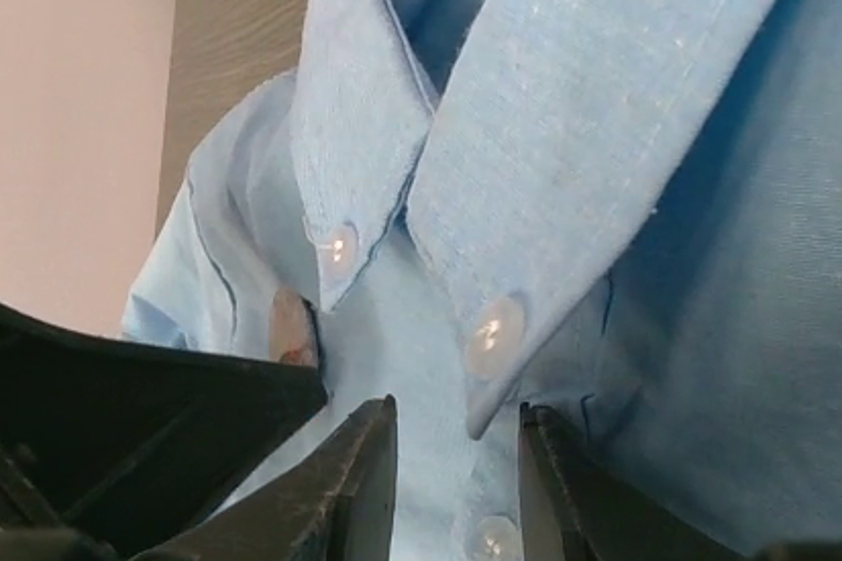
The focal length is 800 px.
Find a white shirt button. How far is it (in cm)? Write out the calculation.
Position in the image: (494, 343)
Endpoints: (478, 378), (515, 298)
Size in pixels = √((515 - 478)² + (378 - 298)²) = 88 px
True size ≈ 1.2 cm
Distance = focal length × true size / size in pixels = 800 × 1.2 / 88 = 10.9 cm
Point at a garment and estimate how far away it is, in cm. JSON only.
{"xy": [657, 33], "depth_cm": 8.6}
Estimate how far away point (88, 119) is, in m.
0.523
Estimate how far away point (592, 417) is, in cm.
13.4
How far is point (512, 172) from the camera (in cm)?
10.4
